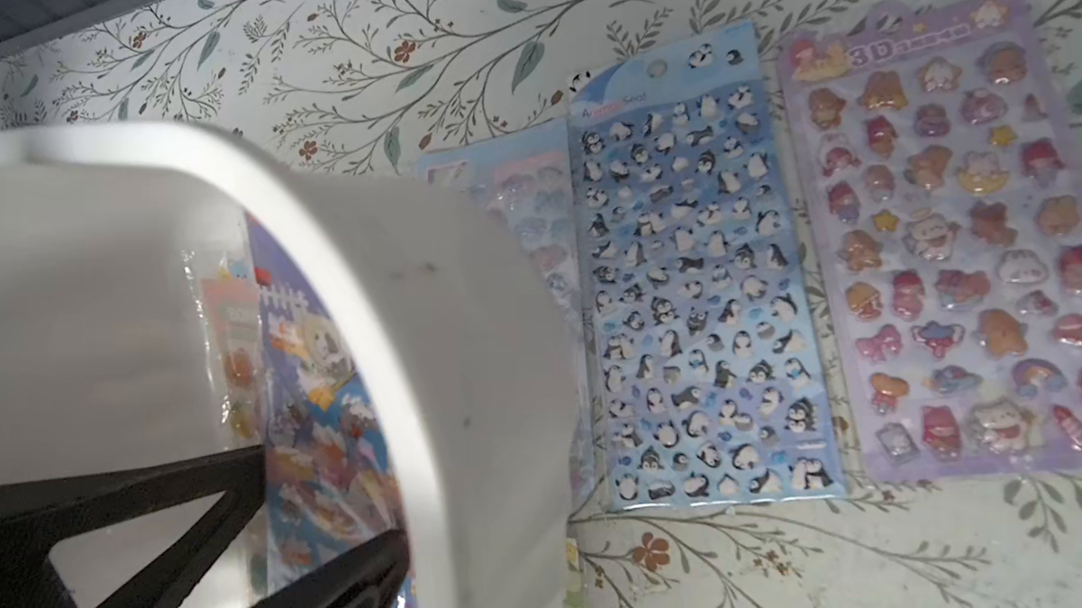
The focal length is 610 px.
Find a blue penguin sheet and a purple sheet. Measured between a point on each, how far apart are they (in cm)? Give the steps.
Blue penguin sheet: at (702, 291), depth ≈ 29.1 cm
Purple sheet: at (973, 242), depth ≈ 25.0 cm
Offset in the image plane ≈ 9.8 cm
Depth offset = 29.1 - 25.0 = 4.1 cm
Distance = sqrt(offset in the image plane^2 + depth offset^2) = sqrt(9.8^2 + 4.1^2) = 10.6 cm
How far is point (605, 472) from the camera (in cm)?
29.1
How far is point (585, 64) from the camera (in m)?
0.344
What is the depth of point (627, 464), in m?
0.285
